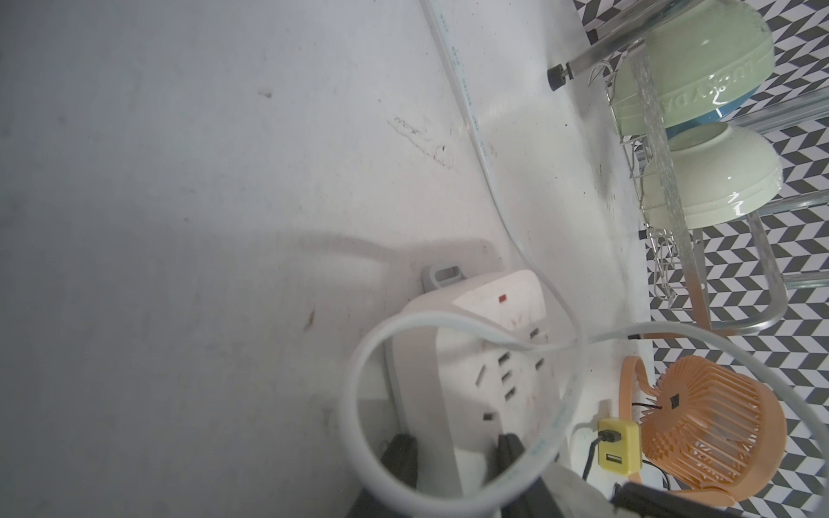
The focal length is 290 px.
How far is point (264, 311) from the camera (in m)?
0.075
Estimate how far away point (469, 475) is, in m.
0.086
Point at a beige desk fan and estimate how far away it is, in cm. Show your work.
Position in the image: (715, 432)
Endpoints: (675, 476), (721, 366)
Span in the image = √((721 - 675)² + (476 - 366)²) = 119 px
Actual span ≈ 12.4 cm
Depth = focal length · actual span / span in the image = 290 · 12.4 / 119 = 30.2 cm
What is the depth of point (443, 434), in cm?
8.7
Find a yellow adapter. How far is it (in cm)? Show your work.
Position in the image: (620, 456)
Endpoints: (598, 446), (641, 446)
Span in the image = 641 - 598 = 43 px
Actual span ≈ 3.7 cm
Depth = focal length · actual span / span in the image = 290 · 3.7 / 43 = 25.0 cm
